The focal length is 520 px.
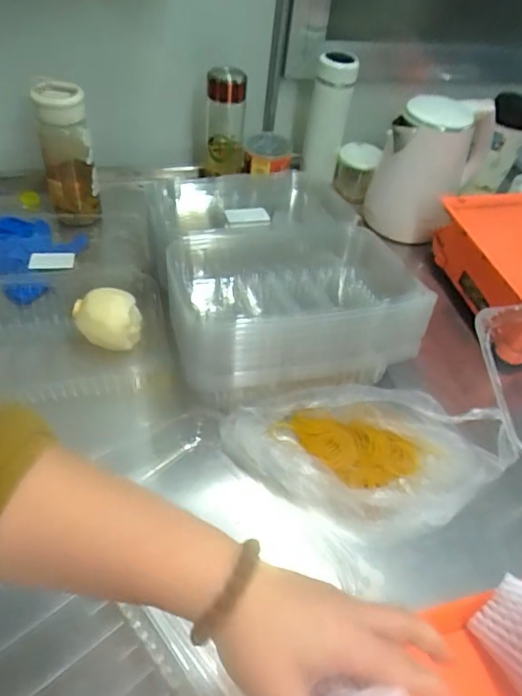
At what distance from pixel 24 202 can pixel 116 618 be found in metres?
0.68

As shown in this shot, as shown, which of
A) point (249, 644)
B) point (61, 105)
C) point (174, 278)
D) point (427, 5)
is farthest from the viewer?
point (427, 5)

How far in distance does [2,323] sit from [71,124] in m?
0.29

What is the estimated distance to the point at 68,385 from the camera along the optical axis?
0.60 metres

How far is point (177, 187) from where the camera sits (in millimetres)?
755

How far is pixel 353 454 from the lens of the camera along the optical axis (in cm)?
59.5

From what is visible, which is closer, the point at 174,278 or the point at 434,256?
the point at 174,278

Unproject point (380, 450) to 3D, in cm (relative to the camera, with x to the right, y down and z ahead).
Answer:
(13.7, 11.7, 60.1)

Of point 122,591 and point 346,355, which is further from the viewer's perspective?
point 346,355

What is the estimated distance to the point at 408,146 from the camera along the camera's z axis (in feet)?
2.58

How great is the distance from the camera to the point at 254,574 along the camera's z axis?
11.66 inches

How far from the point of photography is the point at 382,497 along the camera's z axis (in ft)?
1.76

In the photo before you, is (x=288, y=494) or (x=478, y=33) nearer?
(x=288, y=494)

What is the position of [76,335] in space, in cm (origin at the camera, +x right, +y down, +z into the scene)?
(-25.2, -1.7, 71.5)

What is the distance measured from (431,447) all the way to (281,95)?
2.198 ft

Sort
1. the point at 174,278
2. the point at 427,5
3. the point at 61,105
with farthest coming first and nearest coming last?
the point at 427,5 → the point at 61,105 → the point at 174,278

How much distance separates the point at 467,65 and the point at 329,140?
1.000 feet

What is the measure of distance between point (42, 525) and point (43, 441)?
0.05 m

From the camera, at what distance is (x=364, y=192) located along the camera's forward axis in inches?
37.37

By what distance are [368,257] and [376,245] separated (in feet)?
0.06

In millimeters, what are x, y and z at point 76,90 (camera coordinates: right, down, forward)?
(-255, -354, 723)

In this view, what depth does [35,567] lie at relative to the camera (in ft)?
1.00

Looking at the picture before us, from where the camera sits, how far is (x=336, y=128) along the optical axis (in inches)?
34.99
